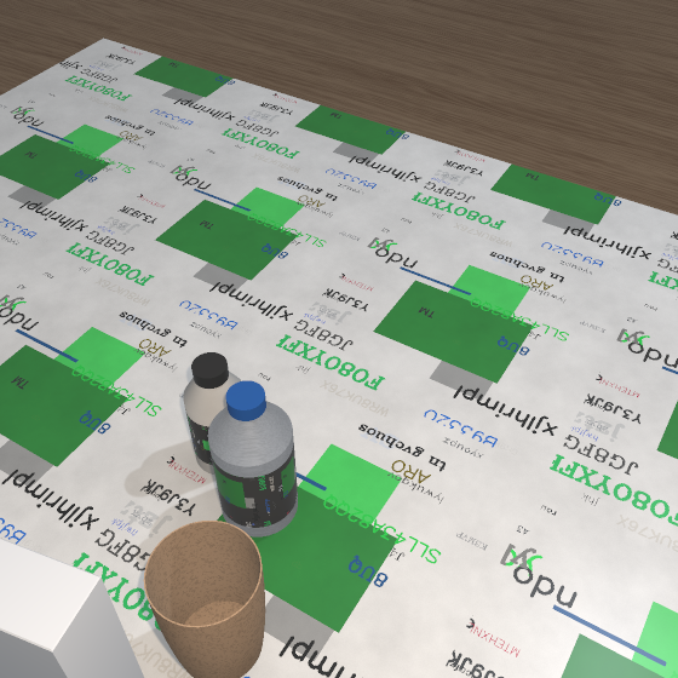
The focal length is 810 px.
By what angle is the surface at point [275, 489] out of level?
90 deg
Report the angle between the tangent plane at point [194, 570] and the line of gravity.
4 deg
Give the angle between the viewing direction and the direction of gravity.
45 deg
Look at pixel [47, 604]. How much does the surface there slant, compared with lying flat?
0 deg
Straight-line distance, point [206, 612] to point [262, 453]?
0.139 m
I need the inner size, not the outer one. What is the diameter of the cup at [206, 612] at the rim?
0.078 m
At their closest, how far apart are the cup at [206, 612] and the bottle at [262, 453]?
0.055 m
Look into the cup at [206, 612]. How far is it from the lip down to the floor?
0.106 m
